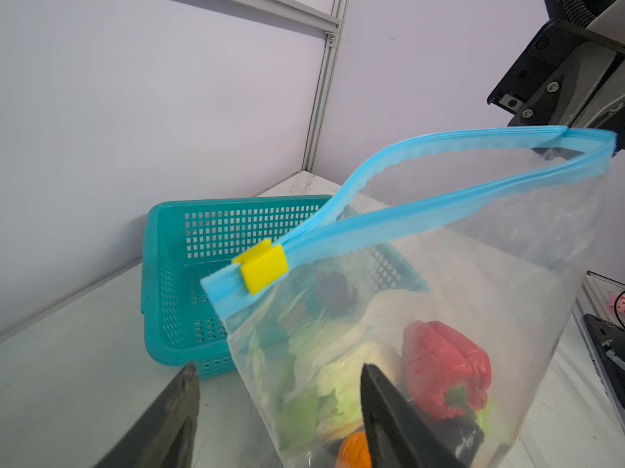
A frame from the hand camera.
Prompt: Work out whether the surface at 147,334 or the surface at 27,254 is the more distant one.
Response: the surface at 27,254

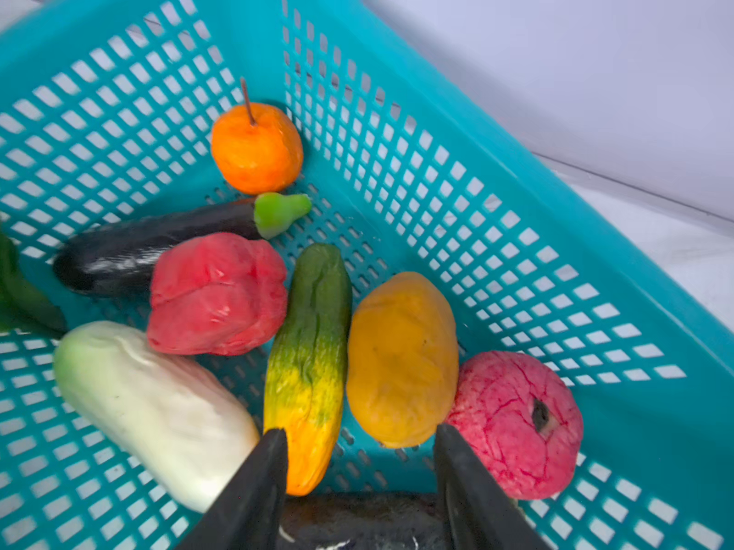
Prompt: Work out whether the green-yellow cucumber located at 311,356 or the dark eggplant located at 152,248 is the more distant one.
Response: the dark eggplant

